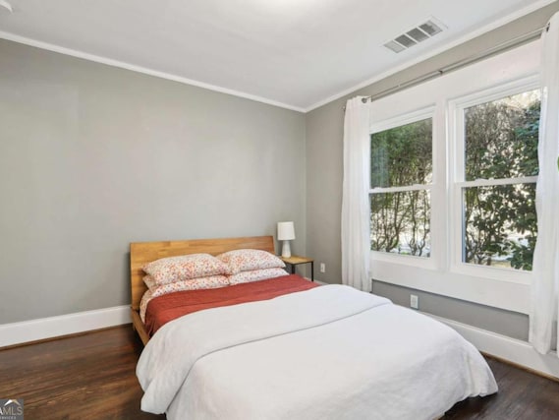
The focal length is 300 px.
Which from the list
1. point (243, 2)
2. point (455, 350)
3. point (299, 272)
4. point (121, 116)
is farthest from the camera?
point (299, 272)

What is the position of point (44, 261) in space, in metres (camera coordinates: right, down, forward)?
(-2.12, 0.46, 2.63)

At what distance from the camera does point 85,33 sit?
2480 millimetres

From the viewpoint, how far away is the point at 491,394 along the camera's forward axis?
1.93 meters

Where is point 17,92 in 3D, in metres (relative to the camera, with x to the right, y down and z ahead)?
(-2.28, -1.02, 2.53)

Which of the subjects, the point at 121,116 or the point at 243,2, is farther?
the point at 121,116

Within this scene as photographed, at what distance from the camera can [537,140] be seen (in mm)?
2275

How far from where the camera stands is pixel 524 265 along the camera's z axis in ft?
7.66

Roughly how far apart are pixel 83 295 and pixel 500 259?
3.75m

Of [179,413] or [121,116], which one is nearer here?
[179,413]

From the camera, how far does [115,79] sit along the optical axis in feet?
9.70

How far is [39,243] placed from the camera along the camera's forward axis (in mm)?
2617

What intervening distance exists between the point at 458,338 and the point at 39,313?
3.33 m

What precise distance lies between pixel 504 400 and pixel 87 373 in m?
2.82

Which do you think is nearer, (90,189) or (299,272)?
(90,189)

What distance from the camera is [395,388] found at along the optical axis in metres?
1.37

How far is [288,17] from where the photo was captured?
226cm

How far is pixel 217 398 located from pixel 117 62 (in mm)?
3170

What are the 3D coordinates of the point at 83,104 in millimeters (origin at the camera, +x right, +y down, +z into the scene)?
(-1877, -1008, 2803)

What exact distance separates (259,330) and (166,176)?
86.2 inches

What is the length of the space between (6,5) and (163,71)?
4.17 feet

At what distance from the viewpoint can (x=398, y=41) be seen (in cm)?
262

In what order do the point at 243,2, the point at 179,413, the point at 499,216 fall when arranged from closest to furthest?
1. the point at 179,413
2. the point at 243,2
3. the point at 499,216
